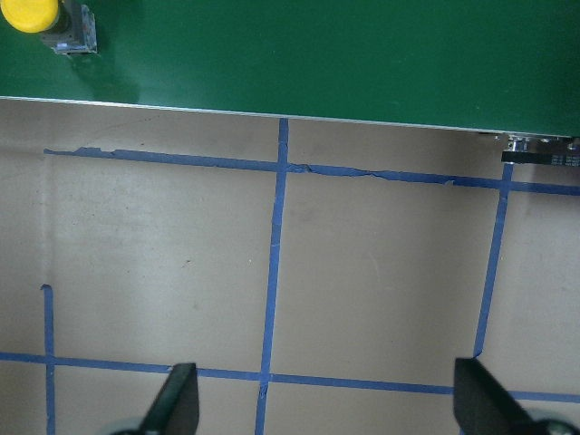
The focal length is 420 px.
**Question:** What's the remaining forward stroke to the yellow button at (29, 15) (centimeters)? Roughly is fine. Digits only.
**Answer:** 16

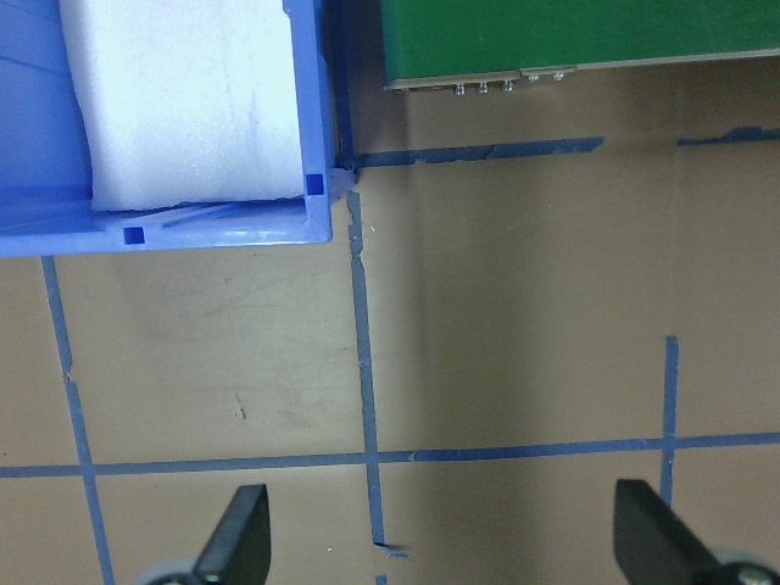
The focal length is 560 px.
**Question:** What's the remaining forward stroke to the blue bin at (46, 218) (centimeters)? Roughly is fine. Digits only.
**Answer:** 20

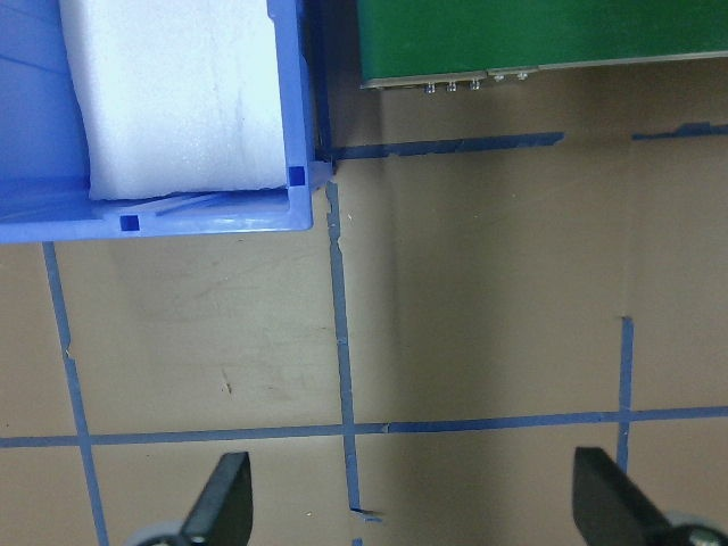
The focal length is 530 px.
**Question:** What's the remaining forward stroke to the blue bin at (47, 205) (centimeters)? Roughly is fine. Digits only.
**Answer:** 20

